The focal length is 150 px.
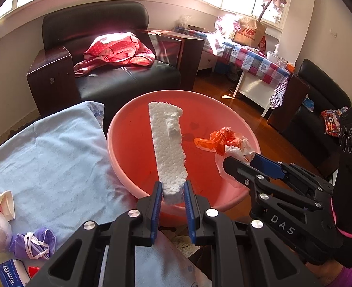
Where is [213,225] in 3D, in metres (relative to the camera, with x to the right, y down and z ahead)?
(0.020, 0.043, 0.068)

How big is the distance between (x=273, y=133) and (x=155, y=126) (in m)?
1.34

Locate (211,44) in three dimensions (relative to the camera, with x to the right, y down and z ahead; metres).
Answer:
(0.350, -0.975, 1.203)

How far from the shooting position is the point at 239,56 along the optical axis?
42.72 inches

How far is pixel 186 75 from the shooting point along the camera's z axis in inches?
32.80

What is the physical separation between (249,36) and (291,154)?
1.27m

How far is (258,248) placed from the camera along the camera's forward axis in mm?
45

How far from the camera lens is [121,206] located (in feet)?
0.49

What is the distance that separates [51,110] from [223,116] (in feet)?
1.91

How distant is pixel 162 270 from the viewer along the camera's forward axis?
109 mm

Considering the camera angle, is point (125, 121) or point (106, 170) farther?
point (125, 121)

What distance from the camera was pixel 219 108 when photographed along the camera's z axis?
270mm

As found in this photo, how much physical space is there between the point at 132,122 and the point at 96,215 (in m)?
0.15

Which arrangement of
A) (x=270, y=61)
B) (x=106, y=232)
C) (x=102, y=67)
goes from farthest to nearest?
(x=270, y=61) > (x=102, y=67) > (x=106, y=232)

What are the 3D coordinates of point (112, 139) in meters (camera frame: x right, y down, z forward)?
(-0.079, -0.005, 0.173)

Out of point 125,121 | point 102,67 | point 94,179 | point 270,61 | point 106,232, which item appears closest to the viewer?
point 106,232

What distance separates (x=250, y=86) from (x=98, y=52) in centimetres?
128.5

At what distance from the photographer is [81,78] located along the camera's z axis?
56.7cm

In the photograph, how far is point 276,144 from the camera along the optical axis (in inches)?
41.05

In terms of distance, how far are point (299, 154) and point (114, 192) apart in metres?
1.50

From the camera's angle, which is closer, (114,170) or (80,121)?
(114,170)

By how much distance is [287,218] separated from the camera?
0.06m

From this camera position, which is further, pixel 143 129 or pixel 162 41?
pixel 162 41
